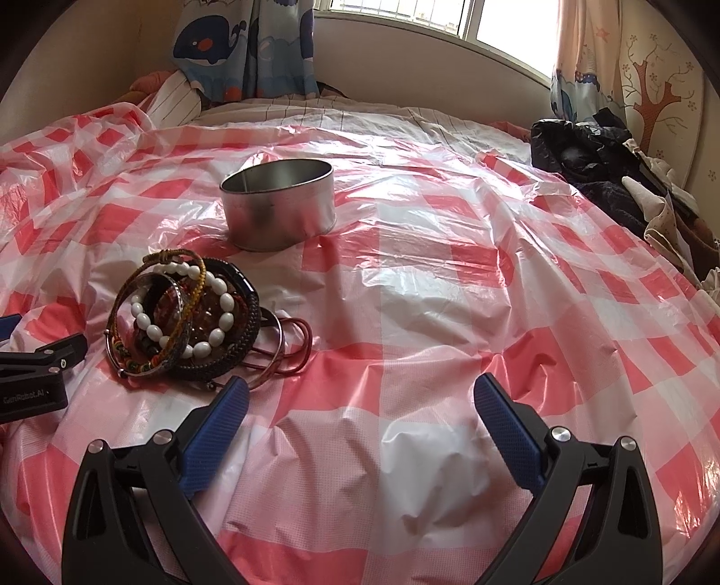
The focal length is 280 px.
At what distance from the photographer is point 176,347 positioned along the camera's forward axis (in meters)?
0.107

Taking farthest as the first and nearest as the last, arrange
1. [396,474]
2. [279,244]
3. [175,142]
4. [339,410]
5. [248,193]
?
1. [175,142]
2. [279,244]
3. [248,193]
4. [339,410]
5. [396,474]

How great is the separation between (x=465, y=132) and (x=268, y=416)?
0.910 m

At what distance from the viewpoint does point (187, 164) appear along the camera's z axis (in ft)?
0.978

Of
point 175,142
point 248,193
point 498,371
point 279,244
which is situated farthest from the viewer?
point 175,142

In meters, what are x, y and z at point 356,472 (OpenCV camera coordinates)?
(-0.002, 0.062, 0.087)

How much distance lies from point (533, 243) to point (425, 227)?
0.090 metres

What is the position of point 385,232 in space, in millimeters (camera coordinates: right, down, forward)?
(18, -52, 204)

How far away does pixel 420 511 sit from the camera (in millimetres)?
76

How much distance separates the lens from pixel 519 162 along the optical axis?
63.1 centimetres

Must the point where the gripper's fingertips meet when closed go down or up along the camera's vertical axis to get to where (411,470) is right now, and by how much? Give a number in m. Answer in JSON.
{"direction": "down", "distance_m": 0.026}

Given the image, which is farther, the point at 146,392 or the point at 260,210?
the point at 260,210

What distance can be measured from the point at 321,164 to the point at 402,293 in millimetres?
147

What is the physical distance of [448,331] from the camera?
15.0 cm

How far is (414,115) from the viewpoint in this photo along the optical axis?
698 millimetres

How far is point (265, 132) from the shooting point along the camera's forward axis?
432mm

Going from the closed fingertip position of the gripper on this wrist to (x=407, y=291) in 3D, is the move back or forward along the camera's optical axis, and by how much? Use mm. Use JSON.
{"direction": "forward", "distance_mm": 38}

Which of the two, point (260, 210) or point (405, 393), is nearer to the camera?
point (405, 393)

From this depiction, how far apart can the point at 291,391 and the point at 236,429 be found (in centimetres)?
3.6

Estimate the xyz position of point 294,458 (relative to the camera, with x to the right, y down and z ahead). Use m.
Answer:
(-0.025, 0.059, 0.091)

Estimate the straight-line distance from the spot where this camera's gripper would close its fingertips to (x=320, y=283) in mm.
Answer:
71

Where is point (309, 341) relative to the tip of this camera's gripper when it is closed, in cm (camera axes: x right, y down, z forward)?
(-2.8, -1.5, 1.5)

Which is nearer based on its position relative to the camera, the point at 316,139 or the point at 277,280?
the point at 277,280

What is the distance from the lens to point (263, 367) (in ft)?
0.427

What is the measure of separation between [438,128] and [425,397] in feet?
2.547

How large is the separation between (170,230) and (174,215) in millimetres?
26

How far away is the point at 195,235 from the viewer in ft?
0.660
